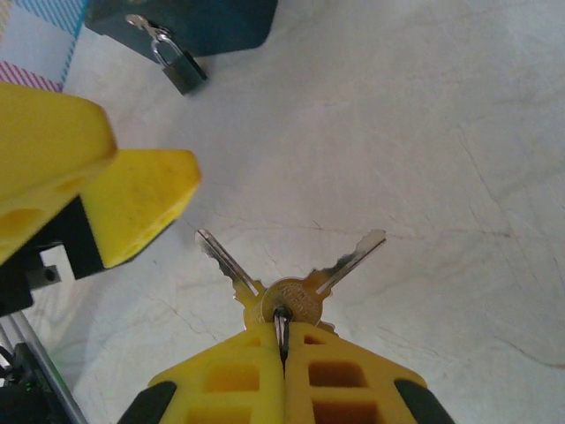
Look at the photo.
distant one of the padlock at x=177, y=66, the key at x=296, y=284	the padlock
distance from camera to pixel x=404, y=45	7.8 inches
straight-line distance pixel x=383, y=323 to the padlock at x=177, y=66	10.2 inches
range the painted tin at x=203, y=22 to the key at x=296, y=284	9.0 inches
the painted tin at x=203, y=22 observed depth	10.0 inches
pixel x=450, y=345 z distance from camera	6.2 inches
